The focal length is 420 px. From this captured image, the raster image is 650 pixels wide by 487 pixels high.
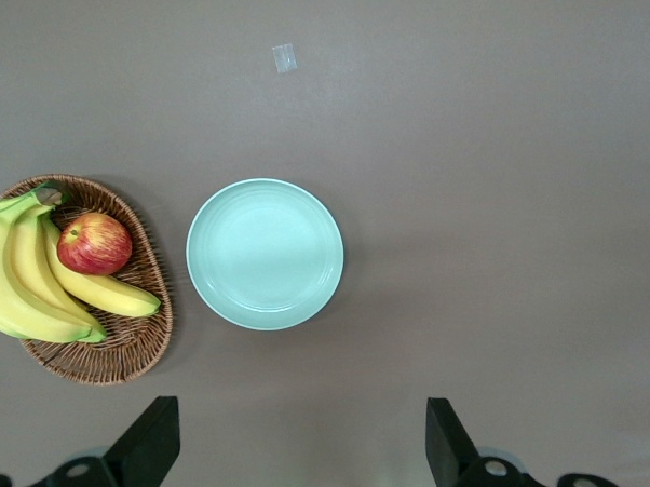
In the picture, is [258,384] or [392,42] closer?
[392,42]

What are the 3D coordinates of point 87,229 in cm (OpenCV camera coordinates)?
(-26.8, -1.6, 47.5)

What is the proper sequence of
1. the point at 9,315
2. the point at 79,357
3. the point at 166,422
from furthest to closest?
the point at 79,357
the point at 9,315
the point at 166,422

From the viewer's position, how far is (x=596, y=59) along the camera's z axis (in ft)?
1.673

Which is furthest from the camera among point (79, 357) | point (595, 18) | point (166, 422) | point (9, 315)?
point (79, 357)

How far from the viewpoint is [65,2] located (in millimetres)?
490

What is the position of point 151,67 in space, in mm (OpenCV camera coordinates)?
(-208, -212, 505)

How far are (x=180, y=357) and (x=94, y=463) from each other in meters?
0.510

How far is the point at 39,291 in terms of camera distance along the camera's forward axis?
479 millimetres

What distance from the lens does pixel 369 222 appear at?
54.8cm

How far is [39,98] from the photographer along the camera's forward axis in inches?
20.12

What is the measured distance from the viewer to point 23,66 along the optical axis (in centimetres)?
50.4

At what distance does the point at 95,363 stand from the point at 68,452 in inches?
6.63

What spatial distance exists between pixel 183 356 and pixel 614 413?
639 mm

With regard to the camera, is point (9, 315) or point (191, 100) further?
point (191, 100)

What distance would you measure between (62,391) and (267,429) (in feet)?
0.973

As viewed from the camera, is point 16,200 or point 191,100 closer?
point 16,200

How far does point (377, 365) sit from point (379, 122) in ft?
1.086

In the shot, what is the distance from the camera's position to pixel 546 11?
0.498 m

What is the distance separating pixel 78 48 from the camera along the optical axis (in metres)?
0.500

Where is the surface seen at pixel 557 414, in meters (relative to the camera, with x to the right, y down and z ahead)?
(0.346, 0.254, 0.609)

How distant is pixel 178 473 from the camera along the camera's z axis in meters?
0.624

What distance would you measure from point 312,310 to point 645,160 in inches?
18.74
